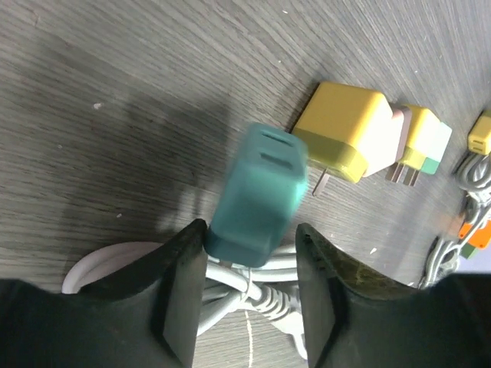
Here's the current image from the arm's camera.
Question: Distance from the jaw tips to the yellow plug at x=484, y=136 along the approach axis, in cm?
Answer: 23cm.

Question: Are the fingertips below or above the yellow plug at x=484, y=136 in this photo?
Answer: The fingertips appear below the yellow plug at x=484, y=136 in the photo.

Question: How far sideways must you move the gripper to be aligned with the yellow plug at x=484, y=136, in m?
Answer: That's 0.29m right.

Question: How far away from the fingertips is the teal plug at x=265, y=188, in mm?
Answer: Close to 40mm.

